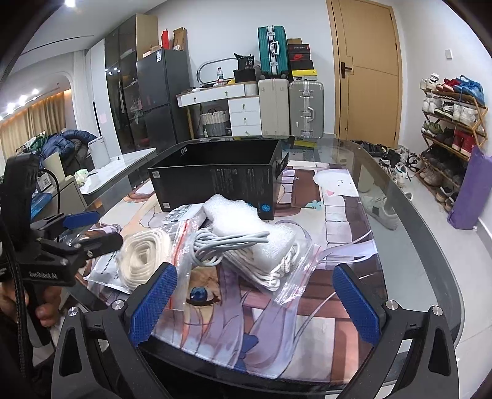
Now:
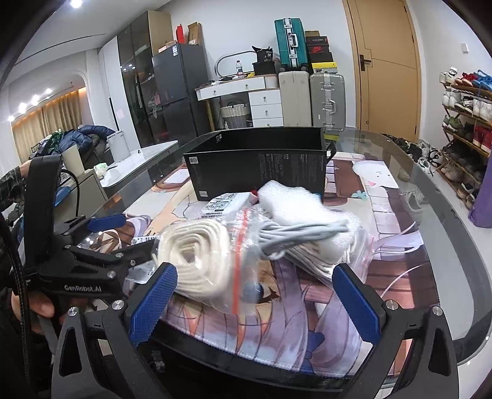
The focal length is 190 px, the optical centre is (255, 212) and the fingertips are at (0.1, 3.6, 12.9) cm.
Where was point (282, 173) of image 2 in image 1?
[232, 187]
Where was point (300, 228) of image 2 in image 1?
[227, 238]
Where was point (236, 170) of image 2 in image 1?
[192, 184]
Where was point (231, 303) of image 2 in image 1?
[172, 304]
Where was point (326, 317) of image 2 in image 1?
[262, 322]
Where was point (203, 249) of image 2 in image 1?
[152, 254]
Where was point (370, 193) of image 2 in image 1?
[326, 203]
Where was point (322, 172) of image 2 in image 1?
[270, 185]
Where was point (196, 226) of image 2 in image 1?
[147, 234]
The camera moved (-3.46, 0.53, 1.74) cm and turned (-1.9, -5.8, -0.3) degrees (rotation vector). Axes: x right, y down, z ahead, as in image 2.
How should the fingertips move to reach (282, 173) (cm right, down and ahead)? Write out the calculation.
Match in image 1: (232, 187)
Lens distortion: small
Corrected for the turn = (232, 187) rotated by (1.9, 5.8, 0.3) degrees = (251, 181)
Shift in x = 251 - 282 = -31 px
Pixels from centre = 251 - 255 = -4 px
Depth = (focal length * move right - pixels from centre * move ahead) / shift = (190 * (-3.46) - (-4) * 1.74) / (-31) = (-657.4 - (-6.96)) / (-31) = -650.44 / (-31) = 21.0 cm
Right of the camera = (x - centre x) * depth / focal length = (282 - 255) * 21.0 / 190 = 3.0 cm
Down from the camera = (y - centre y) * depth / focal length = (173 - 212) * 21.0 / 190 = -4.3 cm
From the fingertips = (right, down, depth) - fingertips = (3.0, -4.3, 21.0) - (0.1, 3.6, 12.9) = (2.9, -7.9, 8.1) cm
Would the fingertips close on that exact spot? no
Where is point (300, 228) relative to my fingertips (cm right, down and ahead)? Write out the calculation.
Match in image 1: (227, 238)
Lens distortion: small
Corrected for the turn = (227, 238) rotated by (1.9, 5.8, 0.3) degrees = (246, 231)
Shift in x = 246 - 300 = -54 px
Pixels from centre = 246 - 255 = -9 px
Depth = (focal length * move right - pixels from centre * move ahead) / shift = (190 * (-3.46) - (-9) * 1.74) / (-54) = (-657.4 - (-15.66)) / (-54) = -641.74 / (-54) = 11.9 cm
Right of the camera = (x - centre x) * depth / focal length = (300 - 255) * 11.9 / 190 = 2.8 cm
Down from the camera = (y - centre y) * depth / focal length = (228 - 212) * 11.9 / 190 = 1.0 cm
From the fingertips = (right, down, depth) - fingertips = (2.8, 1.0, 11.9) - (0.1, 3.6, 12.9) = (2.7, -2.6, -1.0) cm
Would the fingertips close on that exact spot? no
